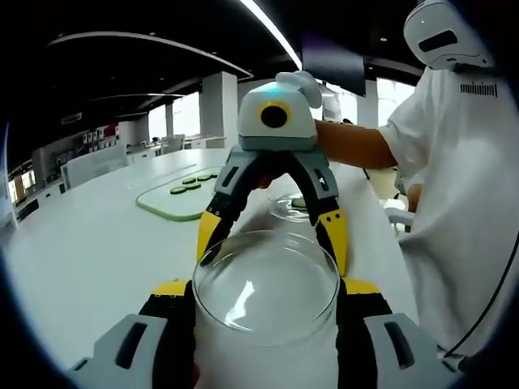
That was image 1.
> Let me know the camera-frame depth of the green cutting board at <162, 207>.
approximately 244mm
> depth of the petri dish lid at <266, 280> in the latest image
approximately 122mm
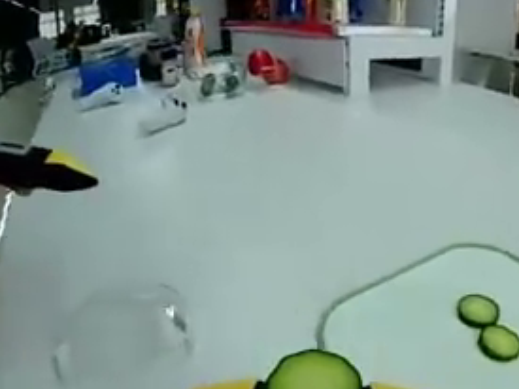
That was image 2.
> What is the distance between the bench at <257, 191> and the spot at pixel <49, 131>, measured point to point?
approximately 623mm
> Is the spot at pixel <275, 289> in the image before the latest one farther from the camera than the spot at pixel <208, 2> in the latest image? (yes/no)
no
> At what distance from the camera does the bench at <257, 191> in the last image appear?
approximately 478mm
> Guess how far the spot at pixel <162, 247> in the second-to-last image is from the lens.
approximately 160mm
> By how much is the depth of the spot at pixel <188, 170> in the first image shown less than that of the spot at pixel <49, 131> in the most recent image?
326mm
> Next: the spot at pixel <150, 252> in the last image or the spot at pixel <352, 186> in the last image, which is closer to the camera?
the spot at pixel <150, 252> in the last image
